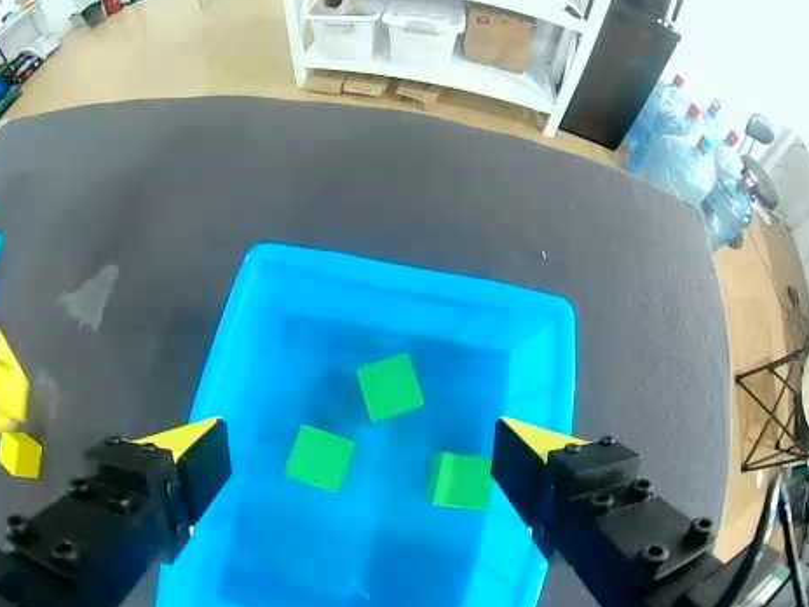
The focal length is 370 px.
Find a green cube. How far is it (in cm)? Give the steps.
Pixel: (391, 389)
Endpoints: (362, 396), (416, 379)
Apparent span = √((416 − 362)² + (396 − 379)²) = 57 px
Actual span ≈ 2.9 cm
Depth = focal length × actual span / apparent span = 370 × 2.9 / 57 = 18.8 cm
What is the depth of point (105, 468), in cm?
5.7
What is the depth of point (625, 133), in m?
1.178
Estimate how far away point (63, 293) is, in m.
0.249
